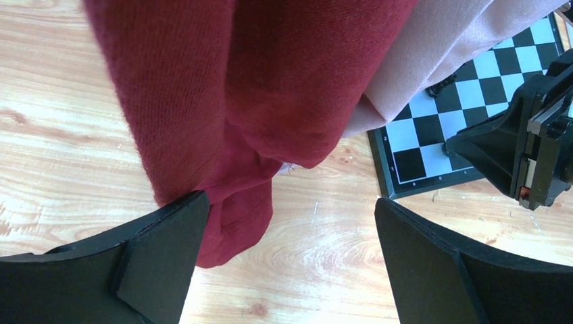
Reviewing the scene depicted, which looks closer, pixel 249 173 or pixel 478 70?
pixel 249 173

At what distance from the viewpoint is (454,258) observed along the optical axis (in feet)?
0.251

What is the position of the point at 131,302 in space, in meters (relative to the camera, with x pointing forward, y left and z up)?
(0.081, 0.045, -0.039)

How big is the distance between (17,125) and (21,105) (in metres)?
0.018

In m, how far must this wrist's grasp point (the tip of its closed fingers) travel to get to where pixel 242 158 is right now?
0.101

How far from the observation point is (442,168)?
30.6 cm

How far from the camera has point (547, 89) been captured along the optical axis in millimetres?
169

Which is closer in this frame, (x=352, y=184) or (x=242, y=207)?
(x=242, y=207)

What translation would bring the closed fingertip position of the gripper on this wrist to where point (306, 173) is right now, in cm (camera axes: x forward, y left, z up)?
(14.5, -1.6, 1.0)

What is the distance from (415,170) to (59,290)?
300 mm

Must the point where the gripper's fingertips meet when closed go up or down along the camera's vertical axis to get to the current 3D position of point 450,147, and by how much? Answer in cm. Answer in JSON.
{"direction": "up", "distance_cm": 3.6}

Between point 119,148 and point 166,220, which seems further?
point 119,148

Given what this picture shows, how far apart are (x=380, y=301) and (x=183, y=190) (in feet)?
0.827

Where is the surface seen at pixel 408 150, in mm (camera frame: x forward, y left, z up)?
(302, -121, 15)

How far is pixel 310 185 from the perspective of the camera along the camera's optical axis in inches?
11.57

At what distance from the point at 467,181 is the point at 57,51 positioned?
1.390ft

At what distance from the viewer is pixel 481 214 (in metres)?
0.328

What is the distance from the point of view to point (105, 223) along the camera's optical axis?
0.831 feet

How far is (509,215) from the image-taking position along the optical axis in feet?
1.099

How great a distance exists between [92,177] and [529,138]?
34.2cm

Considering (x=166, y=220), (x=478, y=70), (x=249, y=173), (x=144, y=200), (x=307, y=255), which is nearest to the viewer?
(x=166, y=220)

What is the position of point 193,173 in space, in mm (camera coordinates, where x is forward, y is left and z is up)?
(119, 40, -4)

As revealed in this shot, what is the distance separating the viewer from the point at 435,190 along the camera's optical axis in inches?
12.02

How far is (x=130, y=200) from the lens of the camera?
10.22 inches

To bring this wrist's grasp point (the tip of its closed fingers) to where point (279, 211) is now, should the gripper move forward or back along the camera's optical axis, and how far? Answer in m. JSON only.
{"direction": "forward", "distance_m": 0.136}

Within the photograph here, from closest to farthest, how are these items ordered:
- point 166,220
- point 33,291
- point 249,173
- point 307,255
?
point 33,291 → point 166,220 → point 249,173 → point 307,255

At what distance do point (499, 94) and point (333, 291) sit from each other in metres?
0.289
